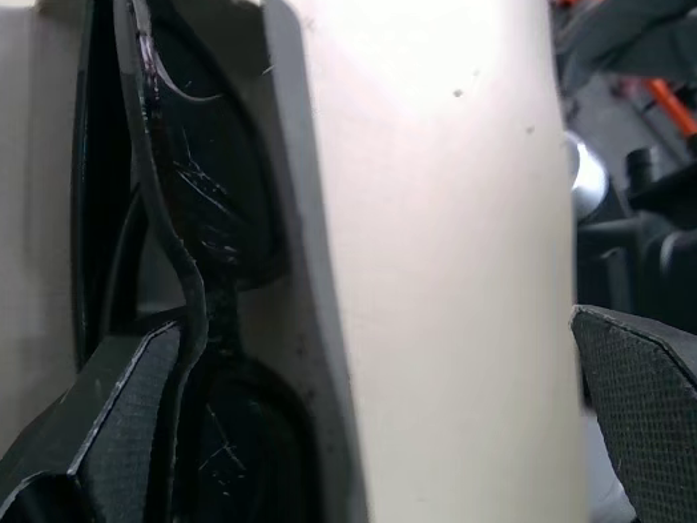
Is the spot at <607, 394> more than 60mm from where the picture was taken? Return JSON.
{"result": true}
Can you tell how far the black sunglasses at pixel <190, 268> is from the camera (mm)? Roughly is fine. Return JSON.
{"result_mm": 95}
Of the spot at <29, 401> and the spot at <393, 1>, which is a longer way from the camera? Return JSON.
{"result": "spot at <393, 1>"}
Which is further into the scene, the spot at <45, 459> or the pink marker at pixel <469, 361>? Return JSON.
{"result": null}
